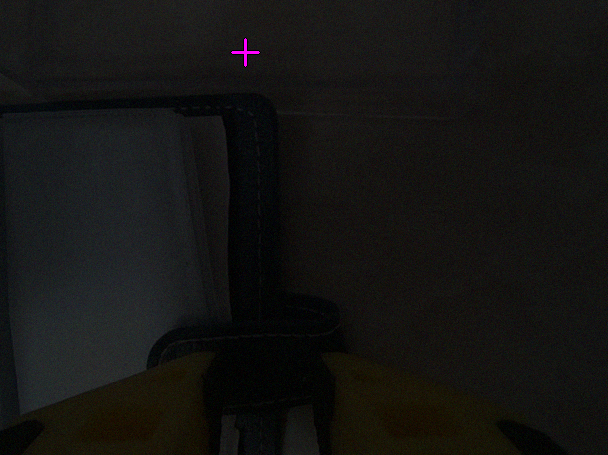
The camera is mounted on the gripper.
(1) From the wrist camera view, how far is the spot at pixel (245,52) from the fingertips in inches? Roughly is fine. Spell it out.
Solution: Three inches
